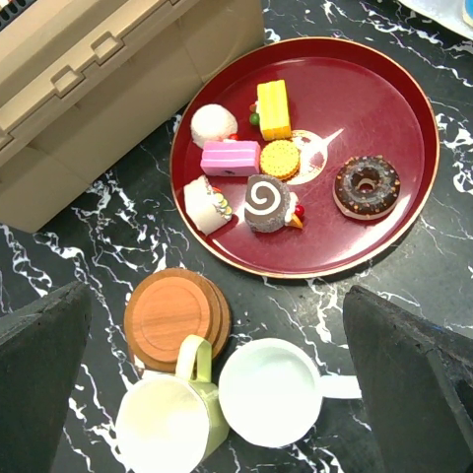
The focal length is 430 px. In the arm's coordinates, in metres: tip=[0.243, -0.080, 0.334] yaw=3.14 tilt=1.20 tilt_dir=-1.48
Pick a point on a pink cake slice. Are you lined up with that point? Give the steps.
Pink cake slice: pixel (231, 157)
Where the gripper would land if it went straight down: (284, 342)
Offset right in the picture ≈ -0.057 m
Offset up in the picture ≈ 0.214 m
Picture right, in the arm's axes = (cos(yaw), sin(yaw)) = (cos(3.14), sin(3.14)) = (-1.000, 0.002)
Picture up, in the arm's axes = (-sin(yaw), cos(yaw)) = (-0.002, -1.000)
Move = offset right · picture right + offset up · picture up = -0.057 · (-1.000, 0.002) + 0.214 · (-0.002, -1.000) = (0.057, -0.214) m
Target = tip + move = (0.243, -0.080) + (0.057, -0.214) = (0.300, -0.294) m
Distance to move = √(0.057² + (-0.214)²) = 0.221 m
Lined up (within 0.02 m)? 0.221 ≥ 0.02, so no
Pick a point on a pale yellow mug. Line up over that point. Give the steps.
Pale yellow mug: pixel (172, 428)
Where the gripper would land if it went straight down: (284, 342)
Offset right in the picture ≈ -0.093 m
Offset up in the picture ≈ -0.069 m
Picture right, in the arm's axes = (cos(yaw), sin(yaw)) = (cos(3.14), sin(3.14)) = (-1.000, 0.002)
Picture up, in the arm's axes = (-sin(yaw), cos(yaw)) = (-0.002, -1.000)
Move = offset right · picture right + offset up · picture up = -0.093 · (-1.000, 0.002) + (-0.069) · (-0.002, -1.000) = (0.093, 0.069) m
Target = tip + move = (0.243, -0.080) + (0.093, 0.069) = (0.336, -0.011) m
Distance to move = √(0.093² + 0.069²) = 0.116 m
Lined up before the move (within 0.02 m)? 0.116 ≥ 0.02, so no
